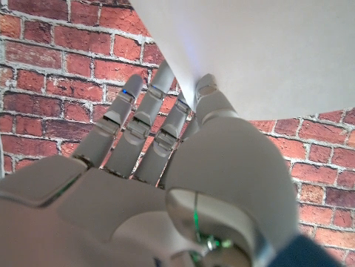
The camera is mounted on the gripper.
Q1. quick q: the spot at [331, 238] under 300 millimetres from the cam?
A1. No.

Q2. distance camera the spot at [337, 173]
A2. 653 millimetres.

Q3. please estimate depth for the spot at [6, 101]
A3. 497 millimetres.

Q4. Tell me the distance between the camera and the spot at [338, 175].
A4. 654 millimetres.

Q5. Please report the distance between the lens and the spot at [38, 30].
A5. 489 millimetres.

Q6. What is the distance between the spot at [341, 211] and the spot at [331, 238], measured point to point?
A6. 100 millimetres.

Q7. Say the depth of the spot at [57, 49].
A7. 500 millimetres.

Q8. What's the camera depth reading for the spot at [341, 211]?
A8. 661 millimetres.

